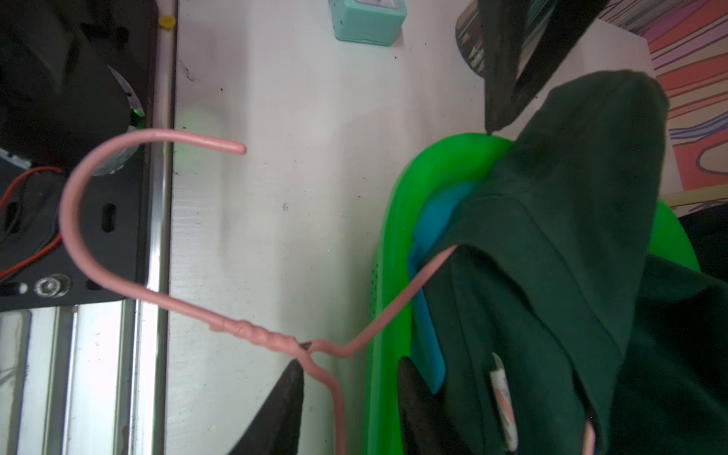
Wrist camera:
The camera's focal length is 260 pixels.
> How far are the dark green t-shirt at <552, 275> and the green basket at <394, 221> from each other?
7.1 cm.
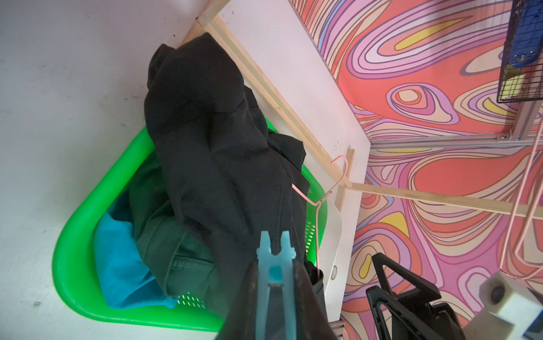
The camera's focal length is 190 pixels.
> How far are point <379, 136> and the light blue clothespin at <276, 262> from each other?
95.8 cm.
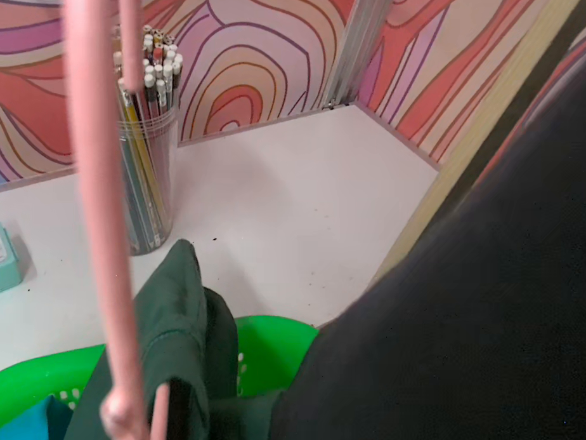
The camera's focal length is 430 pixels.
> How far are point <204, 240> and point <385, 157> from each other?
29.1 cm.
